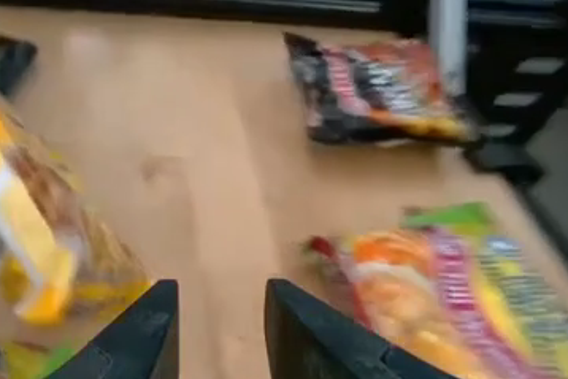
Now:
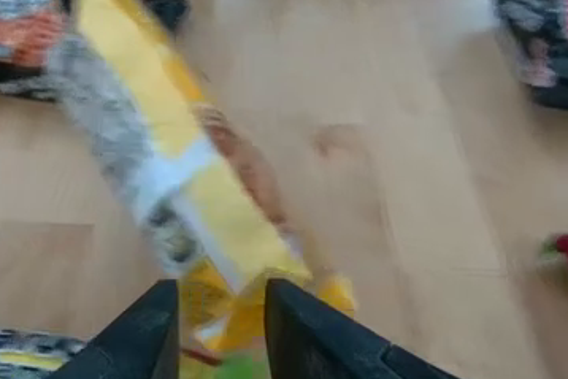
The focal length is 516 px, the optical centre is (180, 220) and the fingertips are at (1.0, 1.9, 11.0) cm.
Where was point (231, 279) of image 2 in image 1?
[30, 272]
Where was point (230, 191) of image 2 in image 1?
[25, 202]
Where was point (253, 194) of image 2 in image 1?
[39, 203]
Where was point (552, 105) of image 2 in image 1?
[319, 140]
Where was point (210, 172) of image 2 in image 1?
[11, 189]
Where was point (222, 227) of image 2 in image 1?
[21, 229]
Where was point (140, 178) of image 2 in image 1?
out of view
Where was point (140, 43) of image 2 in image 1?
out of view
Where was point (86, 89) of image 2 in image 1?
out of view
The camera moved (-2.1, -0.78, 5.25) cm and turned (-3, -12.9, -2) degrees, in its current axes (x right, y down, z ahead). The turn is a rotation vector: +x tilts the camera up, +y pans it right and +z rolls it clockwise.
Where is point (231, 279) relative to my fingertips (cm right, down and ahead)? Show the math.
Same point in image 1: (30, 272)
Lens distortion: small
Corrected for the turn = (30, 272) rotated by (3, 12.9, 2) degrees = (149, 240)
Disparity in x = 149 - 231 = -82 px
Pixels from centre = 149 - 180 = -31 px
Depth = (focal length × move right - pixels from centre × move ahead) / disparity = (516 × (-2.1) - (-31) × 5.25) / (-82) = (-1083.6 - (-162.75)) / (-82) = -920.85 / (-82) = 11.2 cm
Right of the camera = (x - centre x) × depth / focal length = (231 - 180) × 11.2 / 516 = 1.1 cm
Down from the camera = (y - centre y) × depth / focal length = (279 - 220) × 11.2 / 516 = 1.3 cm
Offset = (right, down, depth) - fingertips = (1.1, 1.3, 11.2) - (1.0, 1.9, 11.0) = (0.1, -0.6, 0.2) cm
Between the fingers? yes
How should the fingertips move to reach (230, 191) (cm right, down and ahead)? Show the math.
Same point in image 1: (25, 202)
Lens distortion: small
Corrected for the turn = (25, 202) rotated by (3, 12.9, 2) degrees = (146, 173)
Disparity in x = 146 - 230 = -84 px
Pixels from centre = 146 - 180 = -34 px
Depth = (focal length × move right - pixels from centre × move ahead) / disparity = (516 × (-2.1) - (-34) × 5.25) / (-84) = (-1083.6 - (-178.5)) / (-84) = -905.1 / (-84) = 10.8 cm
Right of the camera = (x - centre x) × depth / focal length = (230 - 180) × 10.8 / 516 = 1.0 cm
Down from the camera = (y - centre y) × depth / focal length = (191 - 220) × 10.8 / 516 = -0.6 cm
Offset = (right, down, depth) - fingertips = (1.0, -0.6, 10.8) - (1.0, 1.9, 11.0) = (0.0, -2.5, -0.2) cm
Between the fingers? no
